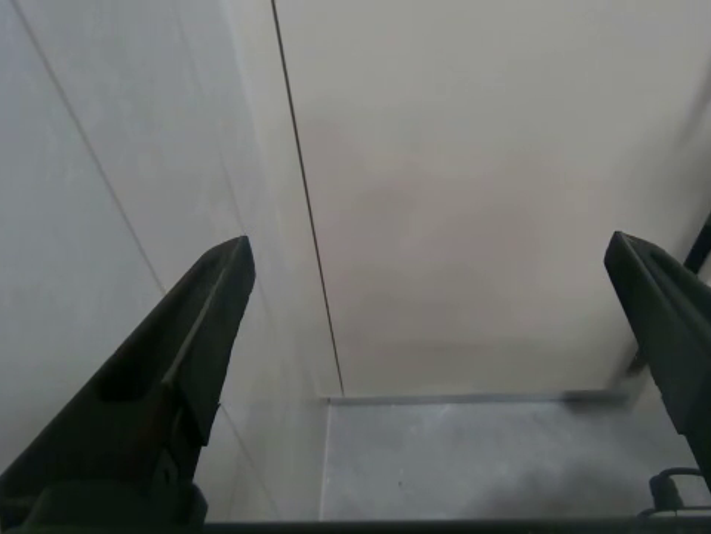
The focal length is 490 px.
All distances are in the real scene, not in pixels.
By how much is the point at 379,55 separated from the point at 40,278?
287 mm

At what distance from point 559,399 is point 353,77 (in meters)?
0.60

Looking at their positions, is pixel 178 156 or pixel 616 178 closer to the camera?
pixel 178 156

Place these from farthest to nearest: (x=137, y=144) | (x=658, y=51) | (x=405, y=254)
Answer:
(x=405, y=254)
(x=658, y=51)
(x=137, y=144)

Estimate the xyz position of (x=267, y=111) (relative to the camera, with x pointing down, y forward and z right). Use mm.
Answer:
(-129, 410, -73)

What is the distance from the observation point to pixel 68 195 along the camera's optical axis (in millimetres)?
181

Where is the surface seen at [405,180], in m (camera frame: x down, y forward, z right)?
(-0.079, 0.443, 0.046)

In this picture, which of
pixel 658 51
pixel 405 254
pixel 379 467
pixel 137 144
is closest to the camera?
pixel 137 144

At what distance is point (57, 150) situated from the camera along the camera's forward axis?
0.576 feet

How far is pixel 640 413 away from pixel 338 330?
20.32 inches

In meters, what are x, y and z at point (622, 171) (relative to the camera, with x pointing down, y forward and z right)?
(-0.088, 0.422, 0.245)

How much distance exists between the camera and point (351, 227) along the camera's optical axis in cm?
48.6

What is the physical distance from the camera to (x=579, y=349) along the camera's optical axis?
0.60m

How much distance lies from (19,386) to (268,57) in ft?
0.98

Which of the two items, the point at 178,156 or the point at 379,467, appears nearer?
the point at 178,156

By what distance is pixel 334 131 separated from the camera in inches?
16.30

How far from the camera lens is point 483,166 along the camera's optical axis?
1.411 feet

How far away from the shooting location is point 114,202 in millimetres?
208

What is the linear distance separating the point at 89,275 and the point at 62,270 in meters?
0.01

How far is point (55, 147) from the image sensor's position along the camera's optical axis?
0.573 ft

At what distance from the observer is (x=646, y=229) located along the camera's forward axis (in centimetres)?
46.7

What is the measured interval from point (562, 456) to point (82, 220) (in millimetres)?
725

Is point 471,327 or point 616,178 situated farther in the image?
point 471,327
